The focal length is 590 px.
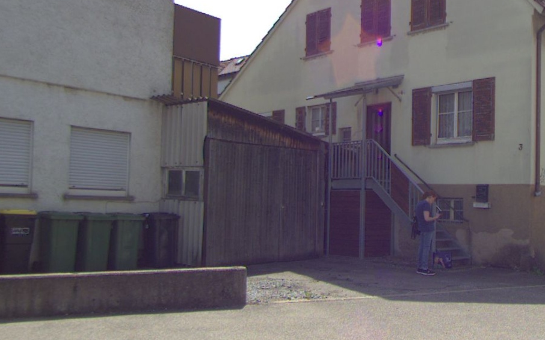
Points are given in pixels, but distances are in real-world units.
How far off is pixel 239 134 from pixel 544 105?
6589mm

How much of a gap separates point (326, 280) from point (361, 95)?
5015 millimetres

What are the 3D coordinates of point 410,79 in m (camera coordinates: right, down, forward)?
(3.36, -2.13, 14.15)

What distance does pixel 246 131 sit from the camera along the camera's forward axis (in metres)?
13.1

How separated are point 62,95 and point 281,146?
454cm

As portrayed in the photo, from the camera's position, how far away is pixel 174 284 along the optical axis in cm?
775

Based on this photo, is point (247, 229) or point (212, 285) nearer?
point (212, 285)

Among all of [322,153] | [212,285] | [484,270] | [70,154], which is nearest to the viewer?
[212,285]

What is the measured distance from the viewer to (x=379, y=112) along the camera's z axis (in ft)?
50.2

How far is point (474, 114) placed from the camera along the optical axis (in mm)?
12553

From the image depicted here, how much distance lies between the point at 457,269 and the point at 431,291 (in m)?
3.14

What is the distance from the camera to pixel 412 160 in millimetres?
13990

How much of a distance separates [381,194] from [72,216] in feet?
20.7

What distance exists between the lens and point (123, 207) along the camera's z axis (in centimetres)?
1275

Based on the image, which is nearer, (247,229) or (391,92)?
(247,229)

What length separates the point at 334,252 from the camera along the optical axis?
569 inches

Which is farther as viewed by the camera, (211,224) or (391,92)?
(391,92)

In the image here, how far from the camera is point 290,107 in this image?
17850 mm

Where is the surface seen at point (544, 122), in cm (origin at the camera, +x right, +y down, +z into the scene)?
(581, -99, 1198)

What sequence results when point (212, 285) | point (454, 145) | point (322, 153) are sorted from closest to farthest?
1. point (212, 285)
2. point (454, 145)
3. point (322, 153)

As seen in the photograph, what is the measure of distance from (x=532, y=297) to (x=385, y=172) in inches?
274

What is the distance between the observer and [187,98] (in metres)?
14.0

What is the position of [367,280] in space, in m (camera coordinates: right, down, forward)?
(1.65, 1.87, 10.20)
